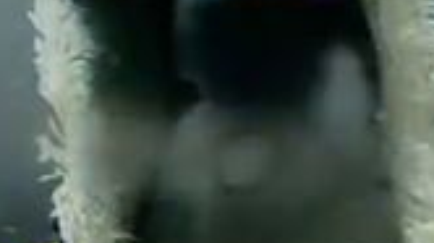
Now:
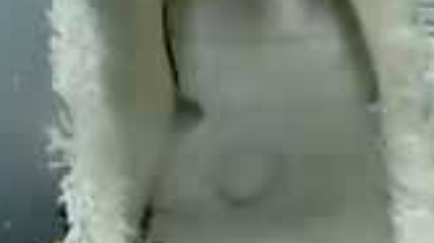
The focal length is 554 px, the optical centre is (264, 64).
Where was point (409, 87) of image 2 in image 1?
[417, 90]
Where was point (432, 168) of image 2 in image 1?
out of view
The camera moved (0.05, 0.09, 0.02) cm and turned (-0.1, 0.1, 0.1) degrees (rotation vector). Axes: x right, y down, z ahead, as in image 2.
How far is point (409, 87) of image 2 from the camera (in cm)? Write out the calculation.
Match in image 1: (417, 90)
Lens distortion: small
With the camera's turn undone = (417, 90) rotated by (0.1, -0.1, -0.1) degrees = (416, 89)
Disparity in x = 416 - 409 = 7 px, too small to triangulate
Depth by eye ≈ 9.7 cm
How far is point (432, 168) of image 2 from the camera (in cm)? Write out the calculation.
Match in image 1: out of view, so can't triangulate
Depth by eye ≈ 9.0 cm
